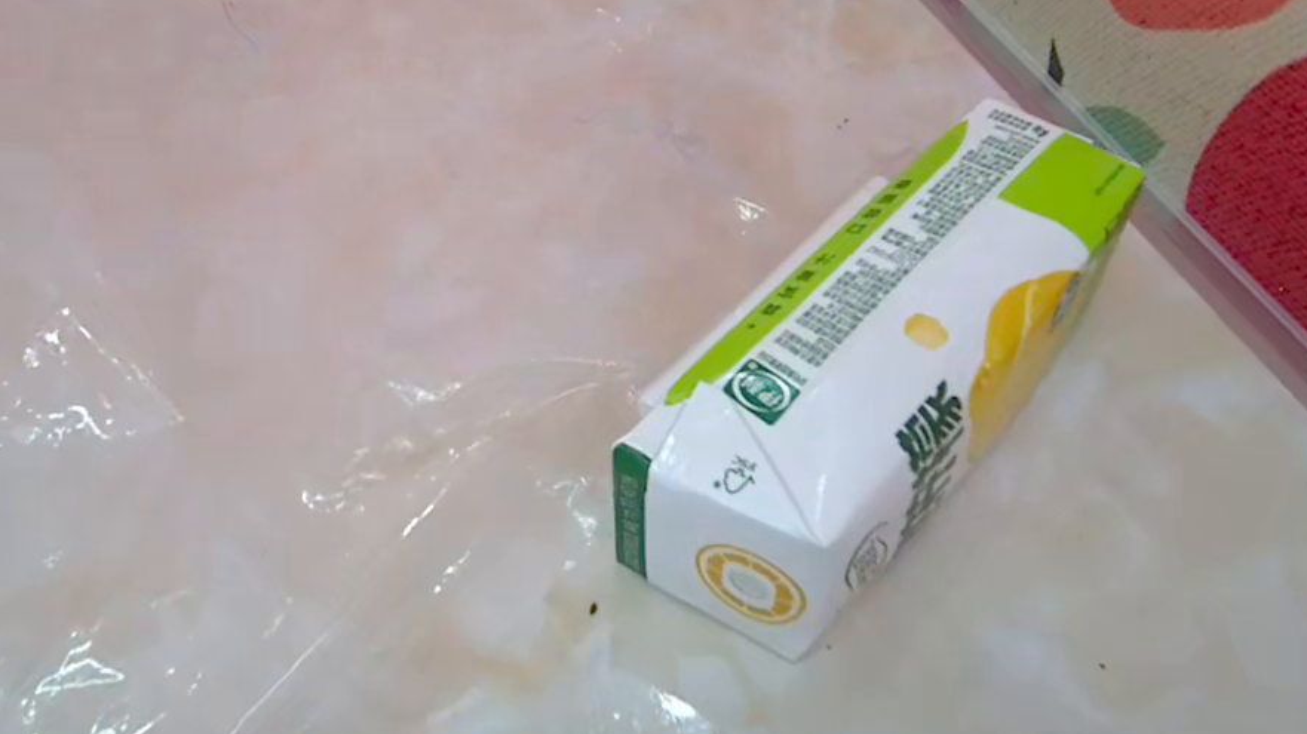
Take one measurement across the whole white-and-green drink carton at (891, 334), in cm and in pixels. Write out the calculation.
Real size ≈ 14.9 cm
Endpoints: (663, 592), (1072, 132)
Apparent size = √((1072 - 663)² + (592 - 132)²) = 616 px
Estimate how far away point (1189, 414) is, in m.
0.24
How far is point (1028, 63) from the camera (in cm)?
44.7
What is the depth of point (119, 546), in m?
0.24
